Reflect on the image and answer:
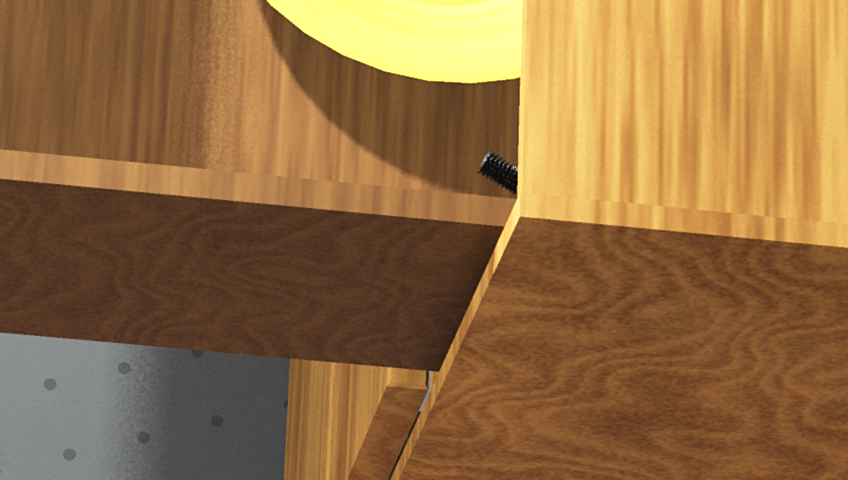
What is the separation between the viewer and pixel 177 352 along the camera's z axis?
1.313m

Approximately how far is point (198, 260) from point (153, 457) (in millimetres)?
350

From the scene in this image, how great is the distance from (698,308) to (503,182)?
108mm

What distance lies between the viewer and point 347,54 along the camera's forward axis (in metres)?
1.032

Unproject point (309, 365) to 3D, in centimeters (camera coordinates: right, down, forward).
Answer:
(-3.9, 4.3, 124.1)

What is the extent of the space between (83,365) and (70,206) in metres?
0.385

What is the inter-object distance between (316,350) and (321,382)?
0.189 m

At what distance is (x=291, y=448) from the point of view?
127.5 centimetres

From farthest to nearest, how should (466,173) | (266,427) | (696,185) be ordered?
1. (266,427)
2. (466,173)
3. (696,185)

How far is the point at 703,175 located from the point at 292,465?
1.280 ft

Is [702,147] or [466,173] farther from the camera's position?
[466,173]

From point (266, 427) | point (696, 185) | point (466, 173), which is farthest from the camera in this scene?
point (266, 427)

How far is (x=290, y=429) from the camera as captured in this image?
1285mm

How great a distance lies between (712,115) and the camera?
0.913 meters

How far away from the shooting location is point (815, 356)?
97.1cm

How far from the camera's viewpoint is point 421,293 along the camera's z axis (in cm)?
97.0

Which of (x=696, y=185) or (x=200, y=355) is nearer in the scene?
(x=696, y=185)

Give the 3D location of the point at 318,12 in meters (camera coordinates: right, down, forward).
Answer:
(-0.030, -0.065, 1.039)

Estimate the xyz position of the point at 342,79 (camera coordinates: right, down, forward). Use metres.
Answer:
(-0.024, -0.046, 1.050)

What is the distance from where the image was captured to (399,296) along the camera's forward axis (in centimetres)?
97.3

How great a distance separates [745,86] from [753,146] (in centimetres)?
1.7

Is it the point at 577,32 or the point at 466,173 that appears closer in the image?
the point at 577,32

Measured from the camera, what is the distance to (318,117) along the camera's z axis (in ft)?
3.425
